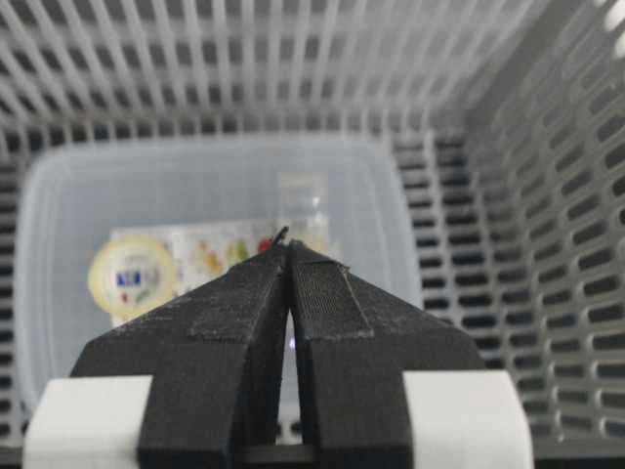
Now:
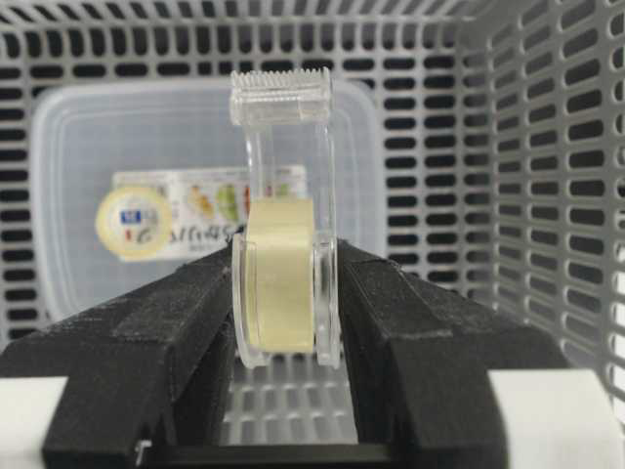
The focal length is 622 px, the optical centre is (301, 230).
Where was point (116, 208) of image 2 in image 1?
[112, 267]
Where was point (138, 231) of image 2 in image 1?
[136, 293]
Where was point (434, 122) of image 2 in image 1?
[451, 203]
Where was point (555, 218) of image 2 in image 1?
[605, 262]
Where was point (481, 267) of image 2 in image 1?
[528, 354]
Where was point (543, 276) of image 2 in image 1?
[606, 331]
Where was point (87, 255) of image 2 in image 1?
[74, 325]
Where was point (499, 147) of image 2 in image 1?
[525, 216]
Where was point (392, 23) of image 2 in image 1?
[396, 111]
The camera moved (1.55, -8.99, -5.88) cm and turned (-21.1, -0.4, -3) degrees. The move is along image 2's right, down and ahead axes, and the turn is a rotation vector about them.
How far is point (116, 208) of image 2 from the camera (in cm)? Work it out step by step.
Match in image 1: (112, 267)
Lens distortion: small
With the camera's turn undone = (112, 267) rotated by (21.1, 0.4, 3) degrees = (112, 21)
Disparity in y = 21 - 208 = -187 px
Pixels from centre = 21 - 230 = -209 px
Depth = (focal length * move down - pixels from centre * move ahead) / disparity = (622 * (-8.99) - (-209) * (-5.88)) / (-187) = (-5591.78 - 1228.92) / (-187) = -6820.7 / (-187) = 36.5 cm
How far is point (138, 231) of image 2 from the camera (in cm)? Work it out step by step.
Match in image 1: (136, 293)
Lens distortion: small
With the camera's turn undone = (136, 293) rotated by (21.1, 0.4, 3) degrees = (138, 51)
Disparity in y = 51 - 231 = -180 px
Pixels from centre = 51 - 230 = -179 px
Depth = (focal length * move down - pixels from centre * move ahead) / disparity = (622 * (-8.99) - (-179) * (-5.88)) / (-180) = (-5591.78 - 1052.52) / (-180) = -6644.3 / (-180) = 36.9 cm
